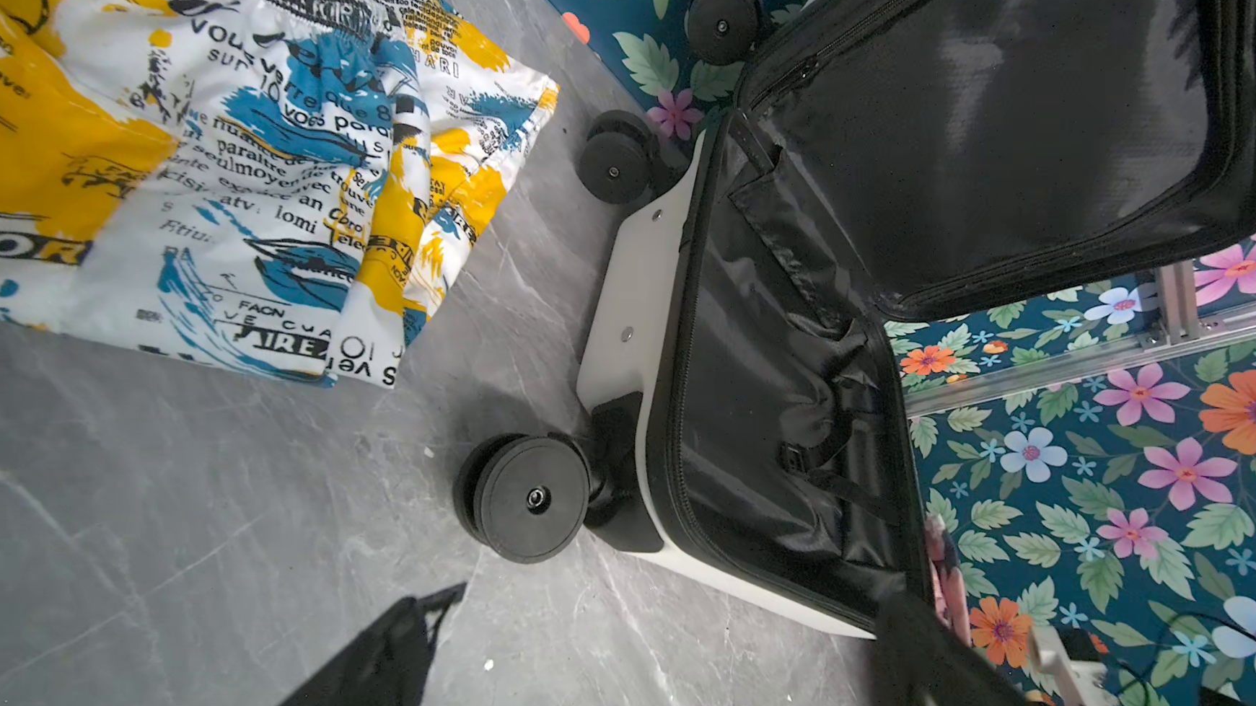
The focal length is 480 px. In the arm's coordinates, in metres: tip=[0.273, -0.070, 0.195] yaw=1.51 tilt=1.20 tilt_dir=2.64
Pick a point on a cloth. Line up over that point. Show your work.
Cloth: at (268, 134)
Going straight down, the gripper lands at: (333, 647)
Offset right in the image ≈ -0.094 m
Offset up in the image ≈ 0.192 m
Image right, in the arm's axes = (cos(yaw), sin(yaw)) = (cos(1.51), sin(1.51)) = (0.061, 0.998)
Image up, in the arm's axes = (-sin(yaw), cos(yaw)) = (-0.998, 0.061)
Move = offset right × image right + offset up × image up = -0.094 × (0.061, 0.998) + 0.192 × (-0.998, 0.061) = (-0.197, -0.082) m
Goal = tip + move = (0.273, -0.070) + (-0.197, -0.082) = (0.076, -0.152) m
Length of the move = √((-0.197)² + (-0.082)²) = 0.213 m
Lined up before the move (within 0.02 m)? 0.213 ≥ 0.02, so no
